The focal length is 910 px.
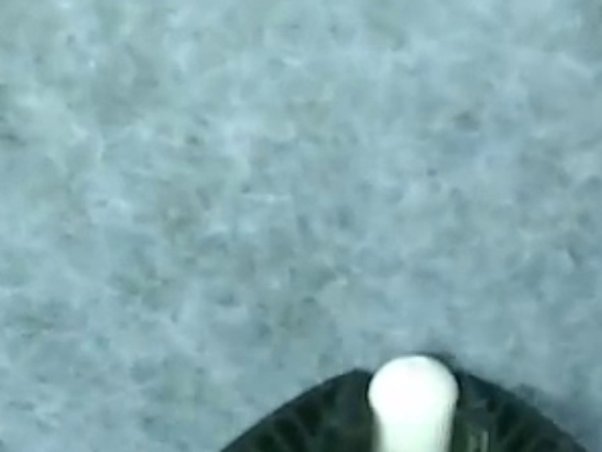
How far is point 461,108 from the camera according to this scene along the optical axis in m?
0.103

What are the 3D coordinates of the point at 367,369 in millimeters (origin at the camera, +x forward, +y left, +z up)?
(119, -9, -19)

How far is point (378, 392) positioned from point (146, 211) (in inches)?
1.40

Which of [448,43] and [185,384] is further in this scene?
[185,384]

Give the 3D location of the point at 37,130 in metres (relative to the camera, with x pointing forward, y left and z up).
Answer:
(0.113, 0.030, 0.011)

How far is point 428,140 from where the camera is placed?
0.105m

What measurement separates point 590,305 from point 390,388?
1.07 inches

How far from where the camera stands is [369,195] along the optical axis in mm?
110

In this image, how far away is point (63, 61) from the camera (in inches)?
4.30

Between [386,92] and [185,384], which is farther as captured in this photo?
[185,384]

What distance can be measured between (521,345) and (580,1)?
4.4 centimetres

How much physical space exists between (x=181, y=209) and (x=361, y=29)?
32 mm

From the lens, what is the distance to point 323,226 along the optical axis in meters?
0.112

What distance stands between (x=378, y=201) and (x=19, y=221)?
0.044 m

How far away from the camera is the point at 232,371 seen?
123 mm

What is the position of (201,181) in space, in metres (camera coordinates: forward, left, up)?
(0.112, 0.012, 0.005)

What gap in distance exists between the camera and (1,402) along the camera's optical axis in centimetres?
13.1

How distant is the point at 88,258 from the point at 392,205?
38mm

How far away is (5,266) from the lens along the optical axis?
122mm

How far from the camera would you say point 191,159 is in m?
0.111
